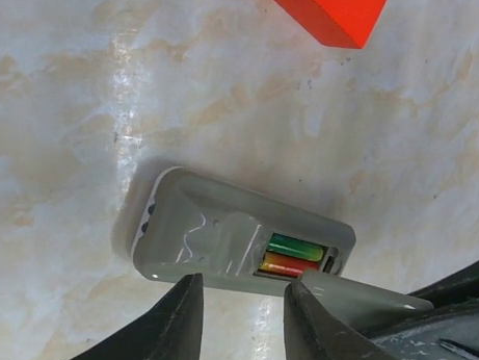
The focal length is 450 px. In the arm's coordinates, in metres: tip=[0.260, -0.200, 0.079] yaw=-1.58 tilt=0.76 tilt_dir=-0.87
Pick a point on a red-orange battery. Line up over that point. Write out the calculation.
Red-orange battery: at (283, 265)
Going straight down, the gripper lands at: (173, 243)
Offset right in the picture ~ 0.061 m
Offset up in the picture ~ -0.030 m
Picture right, in the arm's axes = (cos(yaw), sin(yaw)) = (cos(-1.58), sin(-1.58)) = (-0.009, -1.000)
Picture up, in the arm's axes = (-sin(yaw), cos(yaw)) = (1.000, -0.009)
Move = offset right * picture right + offset up * picture up = 0.061 * (-0.009, -1.000) + (-0.030) * (1.000, -0.009) = (-0.031, -0.061) m
Goal = tip + move = (0.260, -0.200) + (-0.031, -0.061) = (0.229, -0.261) m
Length of the move = sqrt((-0.031)**2 + (-0.061)**2) = 0.068 m
Lined up before the move (within 0.02 m)? 0.068 >= 0.02, so no
